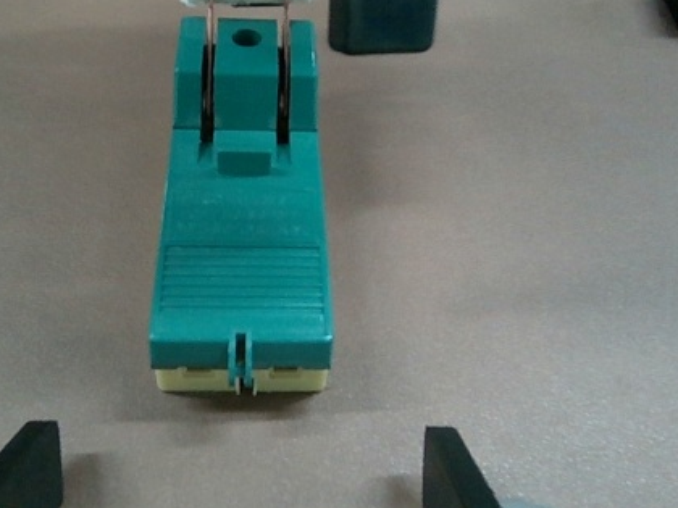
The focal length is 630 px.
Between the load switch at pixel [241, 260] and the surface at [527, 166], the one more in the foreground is the load switch at pixel [241, 260].
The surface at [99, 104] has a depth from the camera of 22.4 centimetres.
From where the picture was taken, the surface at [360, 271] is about 19.3 centimetres away.
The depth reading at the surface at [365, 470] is 15.8 centimetres.
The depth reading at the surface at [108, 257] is 18.5 centimetres.
